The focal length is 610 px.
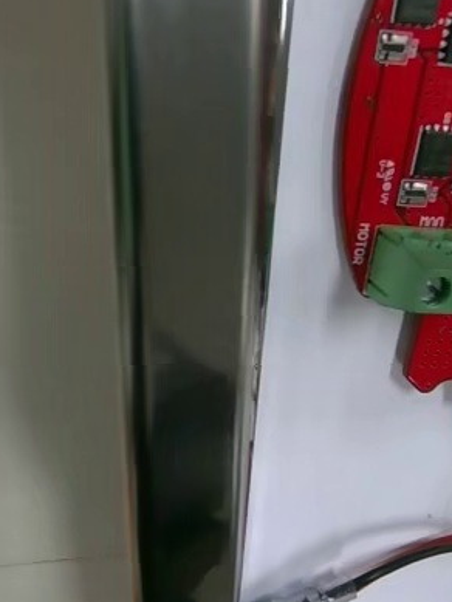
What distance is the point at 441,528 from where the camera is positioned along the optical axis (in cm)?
15.2

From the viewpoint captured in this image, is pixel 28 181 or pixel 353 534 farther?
pixel 353 534

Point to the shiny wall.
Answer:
(198, 257)

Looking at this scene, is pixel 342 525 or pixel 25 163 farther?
pixel 342 525

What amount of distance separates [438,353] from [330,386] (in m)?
0.023

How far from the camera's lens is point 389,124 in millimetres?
108

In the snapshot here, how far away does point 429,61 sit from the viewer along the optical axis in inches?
4.18

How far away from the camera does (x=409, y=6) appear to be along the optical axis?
102 mm

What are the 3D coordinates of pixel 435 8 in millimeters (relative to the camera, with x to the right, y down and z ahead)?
(33, -46, 104)

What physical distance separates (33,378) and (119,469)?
2.6 centimetres

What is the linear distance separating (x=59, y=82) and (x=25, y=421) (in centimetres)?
5.7

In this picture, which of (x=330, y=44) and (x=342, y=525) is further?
(x=342, y=525)

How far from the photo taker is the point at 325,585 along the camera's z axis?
14.9 cm

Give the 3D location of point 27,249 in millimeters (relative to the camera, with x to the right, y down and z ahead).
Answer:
(-32, -8, 97)

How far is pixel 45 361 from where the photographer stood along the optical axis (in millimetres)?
104

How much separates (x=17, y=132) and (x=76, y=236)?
0.057 feet

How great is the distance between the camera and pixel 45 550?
11.9 centimetres

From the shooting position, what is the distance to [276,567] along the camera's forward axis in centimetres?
14.5
